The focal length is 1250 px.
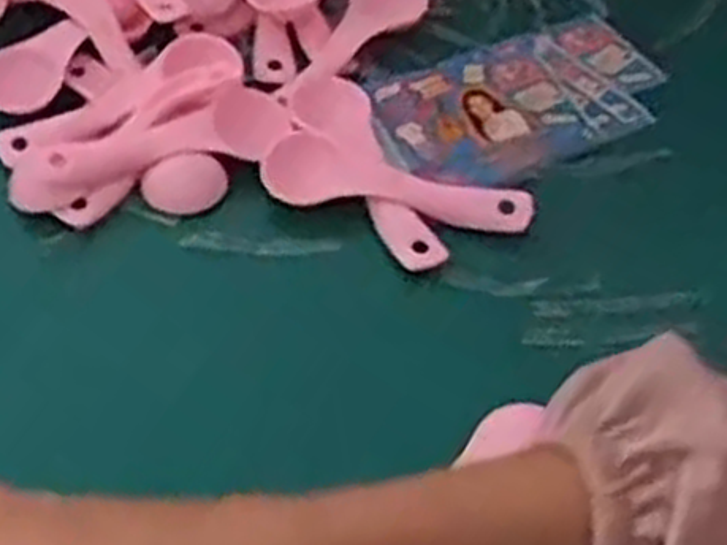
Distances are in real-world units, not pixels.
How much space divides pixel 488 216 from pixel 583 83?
0.106 m

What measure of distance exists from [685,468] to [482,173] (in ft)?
0.722

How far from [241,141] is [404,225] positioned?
8.1 centimetres

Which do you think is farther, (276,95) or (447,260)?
(276,95)

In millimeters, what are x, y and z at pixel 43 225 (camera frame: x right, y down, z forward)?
(-133, -20, 515)

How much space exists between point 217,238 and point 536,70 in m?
0.175

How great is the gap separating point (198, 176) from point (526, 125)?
14.7cm

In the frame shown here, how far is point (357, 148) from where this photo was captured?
0.530 m

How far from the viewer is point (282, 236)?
0.513 m

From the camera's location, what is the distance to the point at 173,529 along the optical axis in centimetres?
33.5

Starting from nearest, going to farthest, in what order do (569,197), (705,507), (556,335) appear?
(705,507) < (556,335) < (569,197)

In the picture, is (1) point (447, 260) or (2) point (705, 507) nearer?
(2) point (705, 507)

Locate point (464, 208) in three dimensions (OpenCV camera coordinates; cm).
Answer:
(4.2, -2.7, 52.0)

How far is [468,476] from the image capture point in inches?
13.74

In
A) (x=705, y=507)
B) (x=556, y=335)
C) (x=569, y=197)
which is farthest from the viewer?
(x=569, y=197)

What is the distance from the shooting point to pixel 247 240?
512 mm

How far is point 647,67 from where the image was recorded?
59.6 cm

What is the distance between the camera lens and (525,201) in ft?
1.693

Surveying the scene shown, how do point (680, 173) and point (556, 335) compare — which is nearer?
point (556, 335)

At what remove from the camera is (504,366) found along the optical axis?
489 mm

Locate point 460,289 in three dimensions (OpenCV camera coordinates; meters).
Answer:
(0.039, 0.007, 0.504)

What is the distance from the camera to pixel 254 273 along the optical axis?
0.508m
